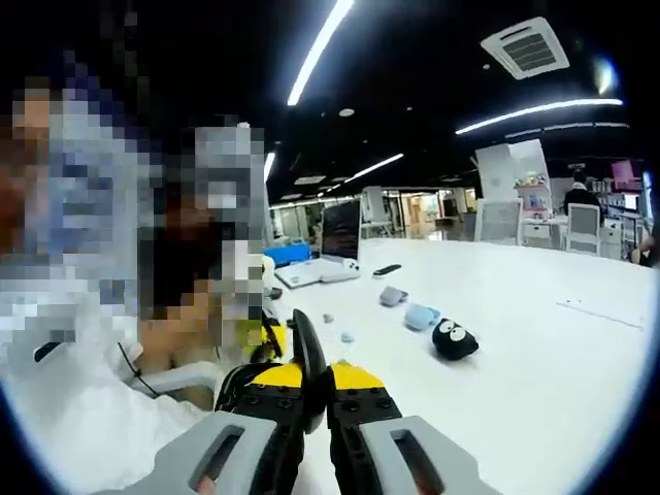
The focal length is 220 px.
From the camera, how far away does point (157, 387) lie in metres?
0.31

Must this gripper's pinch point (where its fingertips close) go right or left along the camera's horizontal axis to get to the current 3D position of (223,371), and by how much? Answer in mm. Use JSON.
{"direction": "left", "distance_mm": 153}

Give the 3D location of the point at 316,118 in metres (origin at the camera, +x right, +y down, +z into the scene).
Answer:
(-0.075, -2.153, 2.773)

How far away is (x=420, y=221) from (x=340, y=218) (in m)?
4.64

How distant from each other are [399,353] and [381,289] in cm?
28.3

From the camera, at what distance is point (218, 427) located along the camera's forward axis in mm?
47

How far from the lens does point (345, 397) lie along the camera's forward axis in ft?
0.24

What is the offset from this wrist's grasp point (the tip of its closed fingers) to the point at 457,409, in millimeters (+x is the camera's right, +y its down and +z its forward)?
(121, 89, 16)

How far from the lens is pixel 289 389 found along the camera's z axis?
77 mm

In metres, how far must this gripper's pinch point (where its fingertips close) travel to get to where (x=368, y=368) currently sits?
0.15

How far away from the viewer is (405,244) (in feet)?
3.99

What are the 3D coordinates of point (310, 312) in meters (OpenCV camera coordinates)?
(-0.022, 0.113, 0.466)

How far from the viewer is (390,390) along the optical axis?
20.2 cm

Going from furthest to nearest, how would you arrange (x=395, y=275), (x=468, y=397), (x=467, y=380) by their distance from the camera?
1. (x=395, y=275)
2. (x=467, y=380)
3. (x=468, y=397)

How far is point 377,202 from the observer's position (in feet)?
16.06

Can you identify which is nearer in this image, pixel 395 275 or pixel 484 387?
pixel 484 387

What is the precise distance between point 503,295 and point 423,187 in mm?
5111

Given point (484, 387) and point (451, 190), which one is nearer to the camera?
point (484, 387)

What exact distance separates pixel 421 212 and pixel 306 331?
5.37 metres

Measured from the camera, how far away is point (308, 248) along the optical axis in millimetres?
1267

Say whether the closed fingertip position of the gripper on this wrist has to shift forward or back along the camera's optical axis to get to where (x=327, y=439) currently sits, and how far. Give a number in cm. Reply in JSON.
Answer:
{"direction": "forward", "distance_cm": 2.1}

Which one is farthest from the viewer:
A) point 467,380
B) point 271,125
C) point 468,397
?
point 271,125

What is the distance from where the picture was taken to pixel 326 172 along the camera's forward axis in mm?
4823

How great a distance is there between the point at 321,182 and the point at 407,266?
4.69m

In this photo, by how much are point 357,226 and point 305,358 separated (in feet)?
2.21

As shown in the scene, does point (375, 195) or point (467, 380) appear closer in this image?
point (467, 380)

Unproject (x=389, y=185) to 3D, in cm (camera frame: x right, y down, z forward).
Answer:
(162.4, -181.2, 479.8)
